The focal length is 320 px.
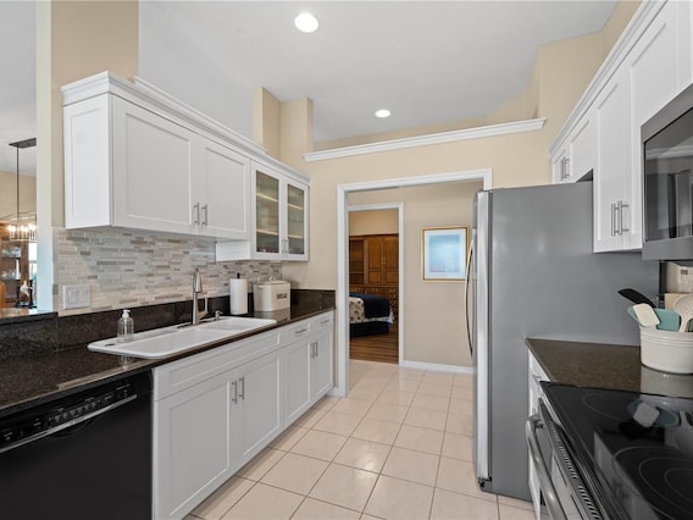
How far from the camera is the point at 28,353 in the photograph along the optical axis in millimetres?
1500

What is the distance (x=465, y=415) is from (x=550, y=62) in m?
2.98

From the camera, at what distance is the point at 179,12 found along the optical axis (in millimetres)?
2175

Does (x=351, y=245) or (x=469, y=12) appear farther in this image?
(x=351, y=245)

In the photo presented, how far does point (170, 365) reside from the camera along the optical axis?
1.49m

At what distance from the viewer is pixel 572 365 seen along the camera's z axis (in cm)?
138

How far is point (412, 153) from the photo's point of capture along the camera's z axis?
3.05 meters

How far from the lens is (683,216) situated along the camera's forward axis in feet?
2.90

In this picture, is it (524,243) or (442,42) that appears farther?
(442,42)

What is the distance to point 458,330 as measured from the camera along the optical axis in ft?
12.9

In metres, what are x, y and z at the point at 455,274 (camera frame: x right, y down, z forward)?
(1.34, 0.17, 3.97)

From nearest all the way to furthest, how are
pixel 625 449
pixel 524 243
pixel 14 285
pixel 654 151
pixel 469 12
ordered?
1. pixel 625 449
2. pixel 654 151
3. pixel 524 243
4. pixel 469 12
5. pixel 14 285

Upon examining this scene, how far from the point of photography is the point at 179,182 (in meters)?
1.94

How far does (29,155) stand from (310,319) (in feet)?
14.8

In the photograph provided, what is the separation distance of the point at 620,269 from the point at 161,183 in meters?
2.50

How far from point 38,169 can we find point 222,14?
1.51m

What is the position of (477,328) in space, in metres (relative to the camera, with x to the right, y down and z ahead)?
(0.78, 0.41, 1.91)

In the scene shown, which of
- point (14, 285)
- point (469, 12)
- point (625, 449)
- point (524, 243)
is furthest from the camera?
point (14, 285)

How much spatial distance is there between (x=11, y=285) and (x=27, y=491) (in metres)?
4.97

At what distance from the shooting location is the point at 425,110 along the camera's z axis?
3.62m

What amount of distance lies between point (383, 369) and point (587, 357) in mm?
2847

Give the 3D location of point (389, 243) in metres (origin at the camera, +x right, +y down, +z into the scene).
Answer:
(1.03, -0.39, 7.66)
